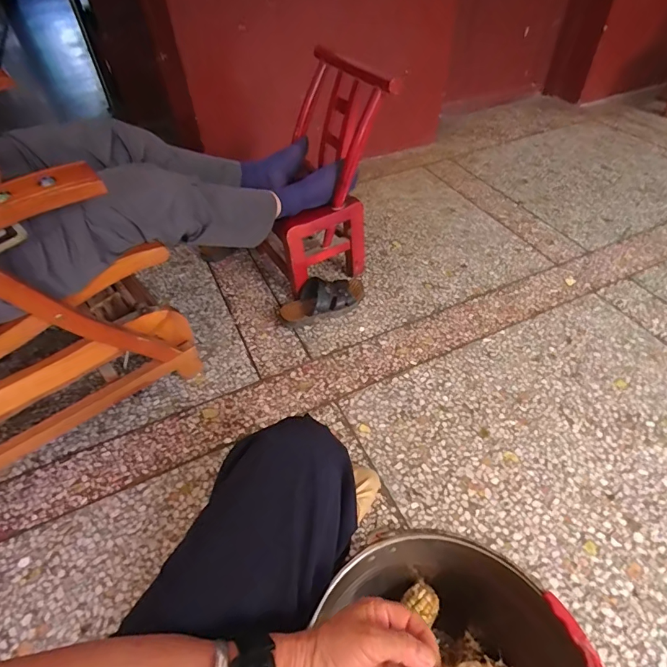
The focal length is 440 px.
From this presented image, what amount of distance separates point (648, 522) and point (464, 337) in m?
0.56

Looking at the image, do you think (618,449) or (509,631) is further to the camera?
(618,449)

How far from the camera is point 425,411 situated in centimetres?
104.7

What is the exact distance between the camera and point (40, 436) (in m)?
0.89

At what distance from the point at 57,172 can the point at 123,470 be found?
632 millimetres

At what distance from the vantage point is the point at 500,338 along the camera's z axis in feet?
3.93

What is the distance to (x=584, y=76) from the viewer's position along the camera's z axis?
209.1cm

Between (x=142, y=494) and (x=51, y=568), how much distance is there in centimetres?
19.3

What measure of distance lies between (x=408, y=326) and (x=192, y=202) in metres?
0.66

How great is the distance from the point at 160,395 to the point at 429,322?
0.74 metres

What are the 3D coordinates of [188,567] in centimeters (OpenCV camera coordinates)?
(-14.0, 22.5, 42.2)

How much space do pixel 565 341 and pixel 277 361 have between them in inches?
30.37

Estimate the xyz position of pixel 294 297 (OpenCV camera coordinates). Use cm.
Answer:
(-11.5, -10.5, 129.8)

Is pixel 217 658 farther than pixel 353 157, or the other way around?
pixel 353 157

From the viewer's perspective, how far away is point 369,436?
1.00 meters

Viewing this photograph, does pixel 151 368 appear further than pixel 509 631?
Yes

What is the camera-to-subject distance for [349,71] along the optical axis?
114.9 centimetres

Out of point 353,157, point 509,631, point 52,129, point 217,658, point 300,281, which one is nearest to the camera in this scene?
point 217,658

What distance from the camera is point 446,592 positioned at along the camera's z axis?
33.30 inches

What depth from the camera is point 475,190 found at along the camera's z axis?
170.8 cm

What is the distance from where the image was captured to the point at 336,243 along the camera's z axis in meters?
1.27

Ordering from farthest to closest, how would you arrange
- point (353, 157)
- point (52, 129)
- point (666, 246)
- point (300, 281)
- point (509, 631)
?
point (666, 246) → point (300, 281) → point (353, 157) → point (52, 129) → point (509, 631)

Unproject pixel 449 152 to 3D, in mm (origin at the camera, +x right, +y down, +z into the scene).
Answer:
(499, -782, 1894)
